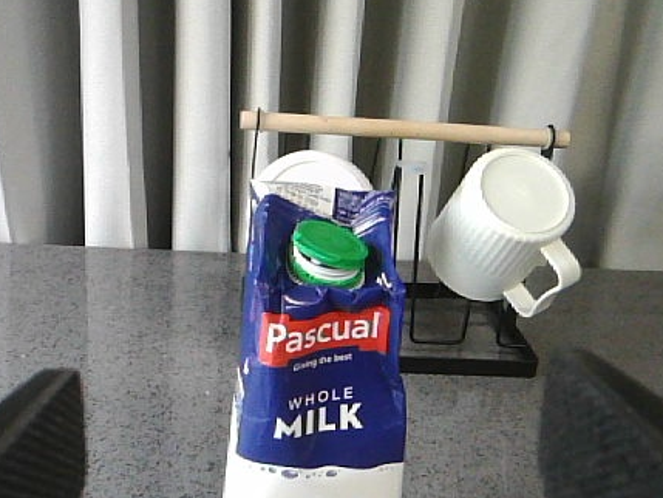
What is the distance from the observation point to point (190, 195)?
0.72 metres

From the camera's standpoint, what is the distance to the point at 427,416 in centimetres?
52.3

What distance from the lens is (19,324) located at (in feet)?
1.94

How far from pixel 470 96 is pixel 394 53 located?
93 mm

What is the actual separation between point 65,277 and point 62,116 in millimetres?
159

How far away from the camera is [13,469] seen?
92 millimetres

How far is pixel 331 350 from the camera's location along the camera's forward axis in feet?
0.96

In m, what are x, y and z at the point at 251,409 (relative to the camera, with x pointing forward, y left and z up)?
(0.292, 0.031, -0.061)

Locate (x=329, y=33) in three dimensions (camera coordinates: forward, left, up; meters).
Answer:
(0.662, 0.001, 0.189)

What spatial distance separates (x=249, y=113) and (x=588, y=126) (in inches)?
15.30

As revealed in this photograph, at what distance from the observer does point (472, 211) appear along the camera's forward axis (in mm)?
513

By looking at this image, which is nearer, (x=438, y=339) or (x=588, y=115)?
(x=438, y=339)

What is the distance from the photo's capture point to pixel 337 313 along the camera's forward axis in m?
0.29

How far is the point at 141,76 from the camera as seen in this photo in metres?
0.68

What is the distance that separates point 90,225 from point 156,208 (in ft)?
0.21

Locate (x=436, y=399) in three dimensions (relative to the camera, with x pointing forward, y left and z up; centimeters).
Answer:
(54.2, -7.4, -10.6)

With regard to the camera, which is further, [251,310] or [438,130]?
[438,130]

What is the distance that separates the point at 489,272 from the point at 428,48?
0.24 metres

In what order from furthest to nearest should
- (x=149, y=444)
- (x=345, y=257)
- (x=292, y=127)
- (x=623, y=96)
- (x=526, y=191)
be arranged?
(x=623, y=96)
(x=292, y=127)
(x=526, y=191)
(x=149, y=444)
(x=345, y=257)

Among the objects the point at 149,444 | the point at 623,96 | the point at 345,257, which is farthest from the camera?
the point at 623,96

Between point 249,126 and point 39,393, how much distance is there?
45.5 centimetres

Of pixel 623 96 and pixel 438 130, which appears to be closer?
pixel 438 130

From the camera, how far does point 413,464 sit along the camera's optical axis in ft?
1.56
